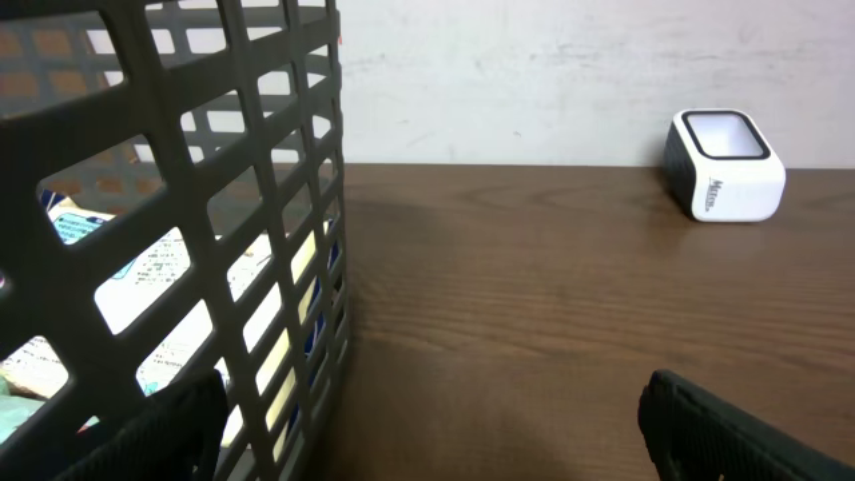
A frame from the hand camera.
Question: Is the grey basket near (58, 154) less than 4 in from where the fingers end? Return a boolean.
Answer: True

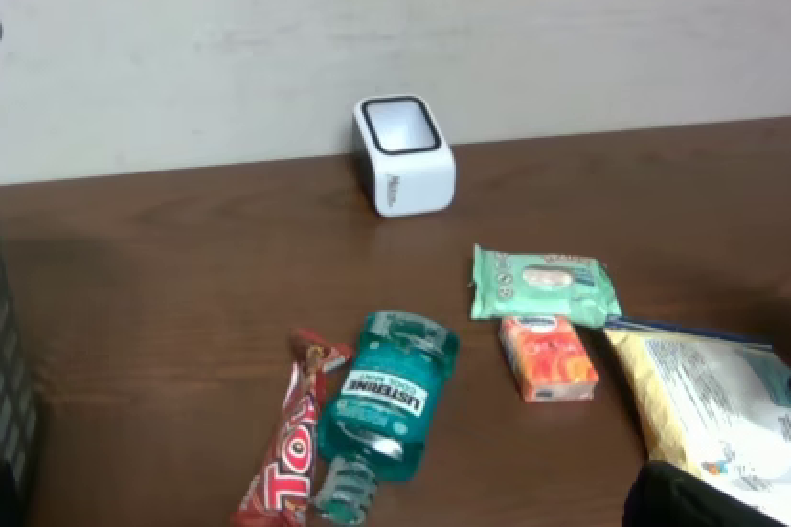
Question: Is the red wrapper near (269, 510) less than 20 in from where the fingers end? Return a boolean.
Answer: True

